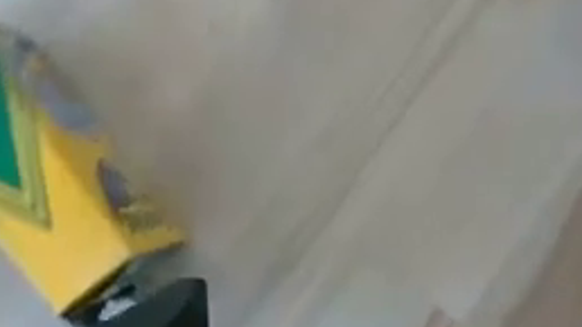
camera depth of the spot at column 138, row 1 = 29.3 centimetres
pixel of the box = column 19, row 174
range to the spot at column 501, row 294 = 28.1 centimetres
